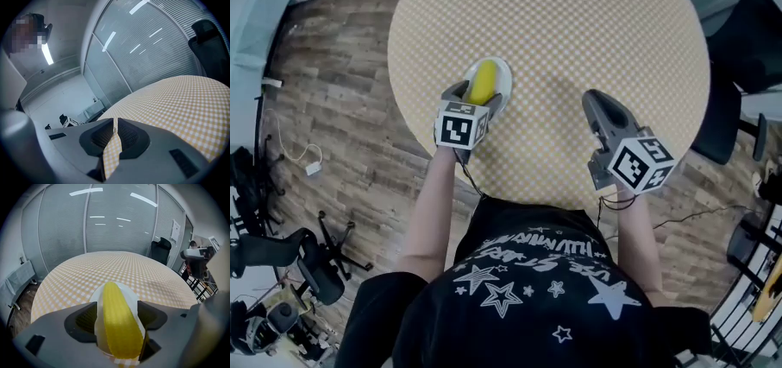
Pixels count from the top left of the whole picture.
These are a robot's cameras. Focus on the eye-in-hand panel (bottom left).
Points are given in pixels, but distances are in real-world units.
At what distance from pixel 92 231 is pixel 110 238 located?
283 mm

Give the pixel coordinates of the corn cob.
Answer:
(118, 328)

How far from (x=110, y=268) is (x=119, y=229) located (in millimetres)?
728

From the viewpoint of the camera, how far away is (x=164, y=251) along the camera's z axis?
0.756 meters

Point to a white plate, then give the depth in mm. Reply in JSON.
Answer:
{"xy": [132, 295], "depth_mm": 150}

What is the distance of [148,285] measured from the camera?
207mm

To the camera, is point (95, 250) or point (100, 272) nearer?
point (100, 272)

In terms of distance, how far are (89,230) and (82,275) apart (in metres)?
0.774

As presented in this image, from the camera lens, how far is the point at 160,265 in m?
0.457

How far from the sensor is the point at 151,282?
22.8cm

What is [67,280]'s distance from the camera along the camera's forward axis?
184 mm

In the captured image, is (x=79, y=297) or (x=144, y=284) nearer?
(x=79, y=297)

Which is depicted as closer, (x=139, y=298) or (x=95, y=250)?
(x=139, y=298)

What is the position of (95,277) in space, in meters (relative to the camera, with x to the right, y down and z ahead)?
(-0.086, 0.006, 0.219)

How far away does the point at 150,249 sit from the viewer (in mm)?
791

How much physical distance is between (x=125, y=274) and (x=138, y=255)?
1.777ft

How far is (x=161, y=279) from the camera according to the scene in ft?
0.827

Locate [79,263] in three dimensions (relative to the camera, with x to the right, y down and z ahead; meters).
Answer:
(-0.246, -0.087, 0.321)

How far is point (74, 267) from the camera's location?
10.81 inches
